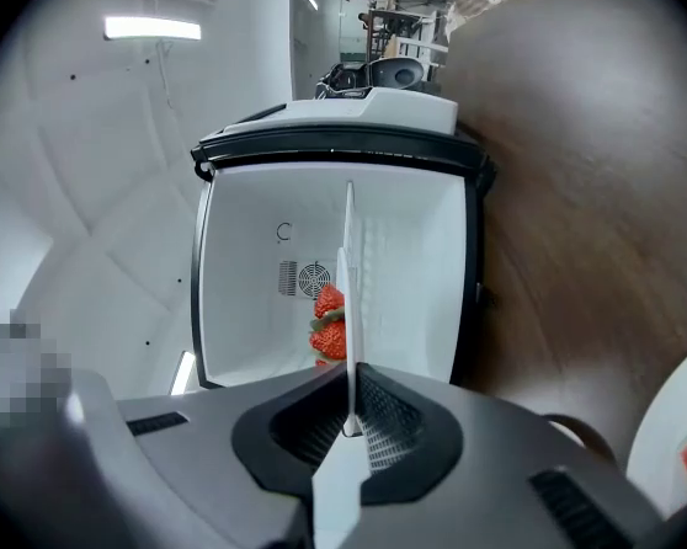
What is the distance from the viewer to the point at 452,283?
0.260 m

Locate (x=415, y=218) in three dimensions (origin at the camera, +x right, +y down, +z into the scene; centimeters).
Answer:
(17.8, -14.1, 43.3)

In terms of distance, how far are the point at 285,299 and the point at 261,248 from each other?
0.148 meters

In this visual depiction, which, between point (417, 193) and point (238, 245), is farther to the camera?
point (238, 245)

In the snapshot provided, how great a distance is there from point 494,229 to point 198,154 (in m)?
0.492

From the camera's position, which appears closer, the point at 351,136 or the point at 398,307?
the point at 351,136

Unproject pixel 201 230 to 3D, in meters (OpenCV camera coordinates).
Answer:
(-0.248, -0.076, 0.281)

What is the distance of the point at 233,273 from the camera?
0.363 metres

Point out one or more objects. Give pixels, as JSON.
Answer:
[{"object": "berries", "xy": [328, 324]}]

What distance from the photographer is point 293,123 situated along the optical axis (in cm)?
22.1

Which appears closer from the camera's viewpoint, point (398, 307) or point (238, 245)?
point (238, 245)

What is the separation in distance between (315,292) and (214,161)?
0.353 metres

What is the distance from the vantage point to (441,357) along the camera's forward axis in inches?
10.70

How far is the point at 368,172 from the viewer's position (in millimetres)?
263

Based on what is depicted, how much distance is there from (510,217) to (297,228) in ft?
1.483

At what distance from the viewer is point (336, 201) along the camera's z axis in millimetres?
382

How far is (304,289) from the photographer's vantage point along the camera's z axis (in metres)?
0.476

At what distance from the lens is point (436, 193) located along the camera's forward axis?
290 millimetres
